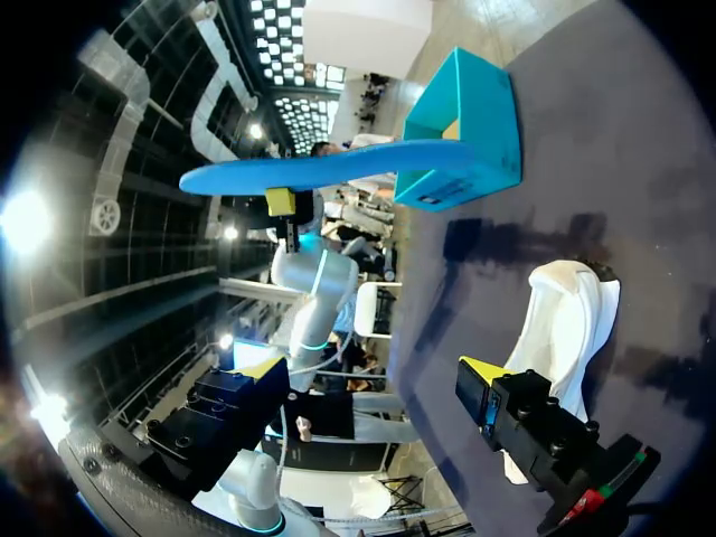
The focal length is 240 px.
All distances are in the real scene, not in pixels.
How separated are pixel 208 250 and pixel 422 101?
6197 mm

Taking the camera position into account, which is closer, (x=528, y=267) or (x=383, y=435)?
(x=528, y=267)

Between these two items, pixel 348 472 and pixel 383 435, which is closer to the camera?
pixel 383 435

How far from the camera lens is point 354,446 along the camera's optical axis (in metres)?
2.296

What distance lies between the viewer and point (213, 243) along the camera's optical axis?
5082 mm

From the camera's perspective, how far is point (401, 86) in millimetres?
4582

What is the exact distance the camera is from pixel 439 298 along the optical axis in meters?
0.613

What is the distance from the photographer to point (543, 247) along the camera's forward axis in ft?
0.940

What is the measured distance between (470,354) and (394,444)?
2.815 m

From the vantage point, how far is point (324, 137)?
6.721 m

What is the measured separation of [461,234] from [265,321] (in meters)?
6.809

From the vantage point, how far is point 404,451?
2185 mm

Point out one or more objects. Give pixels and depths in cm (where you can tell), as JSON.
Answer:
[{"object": "insole", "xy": [324, 166], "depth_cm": 16.0}, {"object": "shoe", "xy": [564, 326]}]

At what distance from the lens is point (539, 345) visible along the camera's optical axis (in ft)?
0.670

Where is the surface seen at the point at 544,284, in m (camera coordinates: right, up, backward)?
(0.159, -0.009, -0.178)

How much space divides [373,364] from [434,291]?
3569 mm

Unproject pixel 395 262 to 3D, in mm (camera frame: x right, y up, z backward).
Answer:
(335, 199, -3647)

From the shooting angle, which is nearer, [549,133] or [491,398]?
[491,398]
